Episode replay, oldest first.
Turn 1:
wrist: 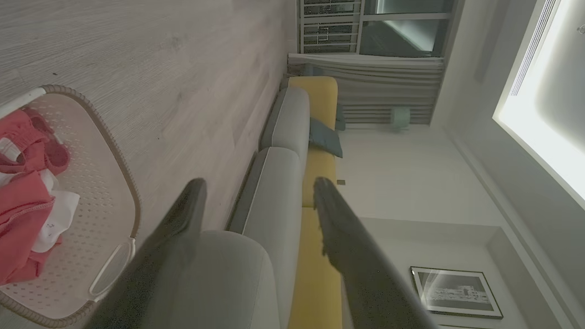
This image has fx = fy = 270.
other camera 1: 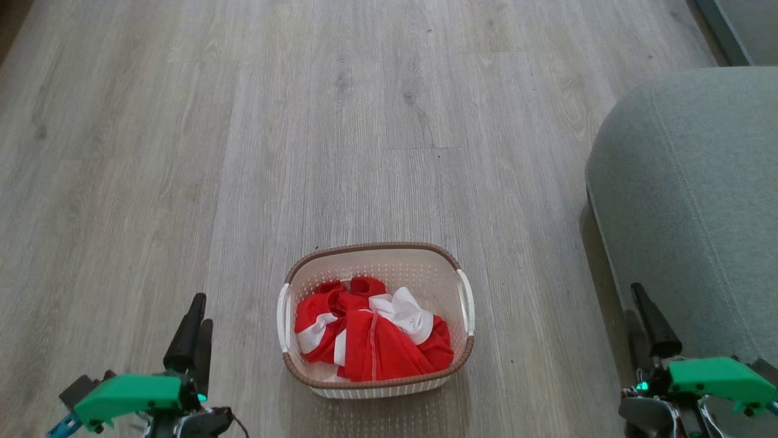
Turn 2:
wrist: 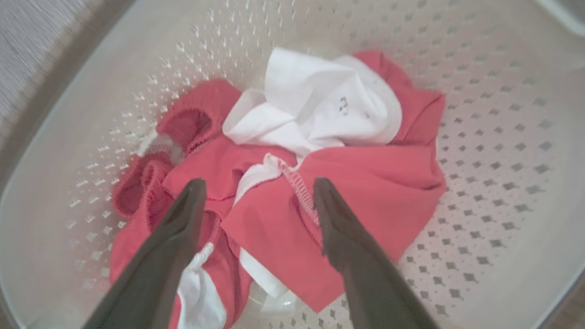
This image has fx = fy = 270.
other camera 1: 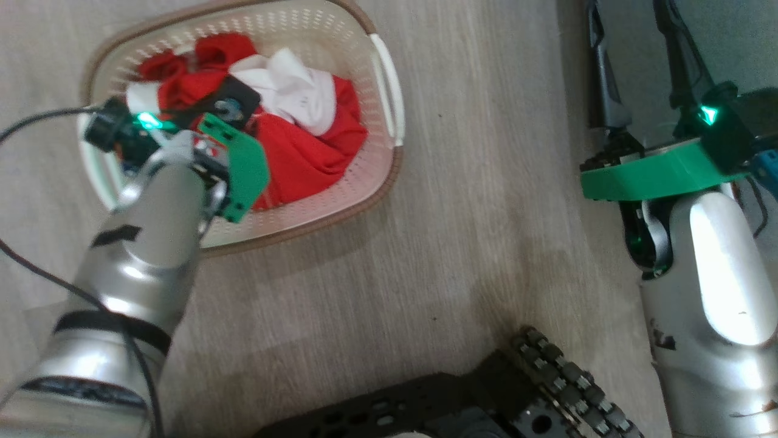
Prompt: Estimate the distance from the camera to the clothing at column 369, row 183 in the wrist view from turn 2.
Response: It's 17 centimetres away.

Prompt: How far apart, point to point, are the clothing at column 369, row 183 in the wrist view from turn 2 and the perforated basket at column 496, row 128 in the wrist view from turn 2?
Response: About 9 centimetres.

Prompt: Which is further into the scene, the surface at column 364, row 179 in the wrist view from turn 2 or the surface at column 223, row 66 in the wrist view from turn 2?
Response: It's the surface at column 223, row 66 in the wrist view from turn 2.

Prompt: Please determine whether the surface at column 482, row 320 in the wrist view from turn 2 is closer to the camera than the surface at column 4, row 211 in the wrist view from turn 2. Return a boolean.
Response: False

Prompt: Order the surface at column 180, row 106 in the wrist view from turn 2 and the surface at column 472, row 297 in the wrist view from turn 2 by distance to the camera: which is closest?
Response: The surface at column 472, row 297 in the wrist view from turn 2, by the look of it.

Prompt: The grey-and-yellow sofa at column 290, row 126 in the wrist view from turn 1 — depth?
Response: I'd say 231 centimetres.

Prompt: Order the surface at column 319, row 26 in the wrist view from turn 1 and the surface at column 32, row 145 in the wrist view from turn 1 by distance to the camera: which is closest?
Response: The surface at column 32, row 145 in the wrist view from turn 1, by the look of it.

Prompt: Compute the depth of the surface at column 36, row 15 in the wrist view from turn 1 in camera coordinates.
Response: About 40 centimetres.

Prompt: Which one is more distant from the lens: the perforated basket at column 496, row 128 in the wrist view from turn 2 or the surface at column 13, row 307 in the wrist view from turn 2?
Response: The perforated basket at column 496, row 128 in the wrist view from turn 2.

